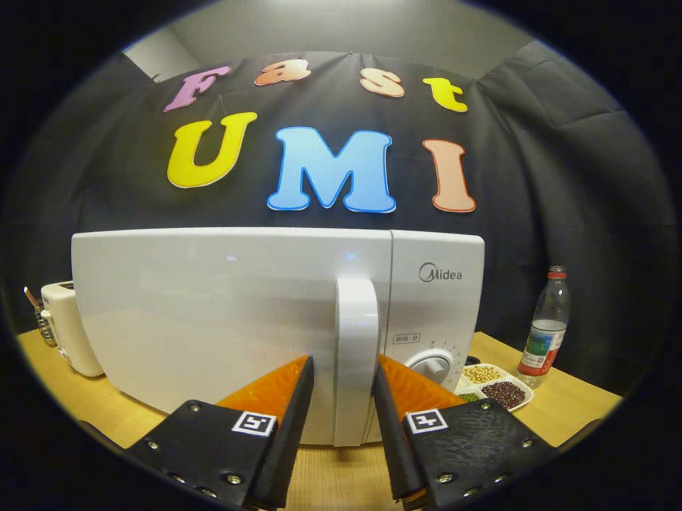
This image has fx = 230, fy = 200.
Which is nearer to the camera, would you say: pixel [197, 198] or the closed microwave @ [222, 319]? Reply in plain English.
Comparing pixel [197, 198] with the closed microwave @ [222, 319], the nearer to the camera is the closed microwave @ [222, 319].
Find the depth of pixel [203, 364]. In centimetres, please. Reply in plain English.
Measured from the camera, pixel [203, 364] is 12.2 centimetres away.
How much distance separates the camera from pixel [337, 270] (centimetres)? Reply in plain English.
Pixel [337, 270] lies at roughly 12.8 centimetres from the camera.
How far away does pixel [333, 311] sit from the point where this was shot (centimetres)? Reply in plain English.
Along the camera's viewing axis, pixel [333, 311] is 12.8 centimetres out.
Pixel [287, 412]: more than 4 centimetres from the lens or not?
yep
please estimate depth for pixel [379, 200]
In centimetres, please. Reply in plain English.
From where the picture was taken, pixel [379, 200] is about 61.0 centimetres away.
